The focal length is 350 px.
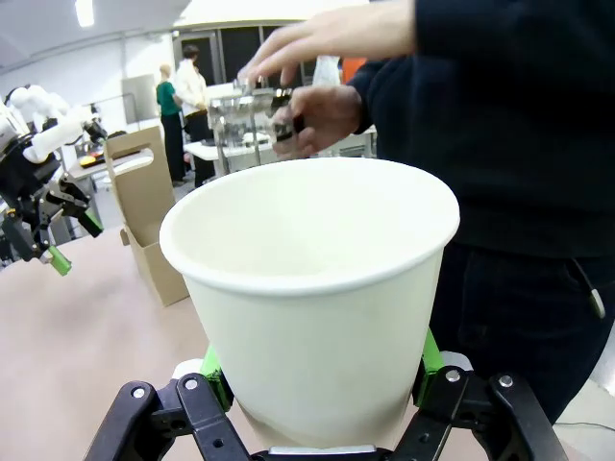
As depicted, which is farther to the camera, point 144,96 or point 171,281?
point 144,96

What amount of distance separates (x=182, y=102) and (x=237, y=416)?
425.5cm

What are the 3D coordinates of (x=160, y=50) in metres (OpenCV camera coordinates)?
(-2.572, -3.306, 5.177)

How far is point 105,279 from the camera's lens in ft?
1.734

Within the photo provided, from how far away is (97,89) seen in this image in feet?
15.804

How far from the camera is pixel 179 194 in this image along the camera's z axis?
159.50 inches

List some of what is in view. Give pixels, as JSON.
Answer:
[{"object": "cup", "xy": [307, 289]}, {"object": "pitcher", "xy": [241, 124]}]

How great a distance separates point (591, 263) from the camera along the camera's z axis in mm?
231

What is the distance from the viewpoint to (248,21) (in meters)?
5.551

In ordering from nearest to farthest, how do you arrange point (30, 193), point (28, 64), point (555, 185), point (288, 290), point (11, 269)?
1. point (288, 290)
2. point (555, 185)
3. point (30, 193)
4. point (11, 269)
5. point (28, 64)

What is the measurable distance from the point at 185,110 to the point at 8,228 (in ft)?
13.211

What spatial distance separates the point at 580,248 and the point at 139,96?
21.130 feet

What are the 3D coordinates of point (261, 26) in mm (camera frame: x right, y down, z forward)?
(-865, -4038, 5800)

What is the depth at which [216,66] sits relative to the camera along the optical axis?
568.9cm

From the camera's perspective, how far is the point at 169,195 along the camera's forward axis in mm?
497

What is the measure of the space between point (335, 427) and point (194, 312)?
1.195 feet

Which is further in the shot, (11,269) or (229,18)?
(229,18)

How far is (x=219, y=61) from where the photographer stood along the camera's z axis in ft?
18.635
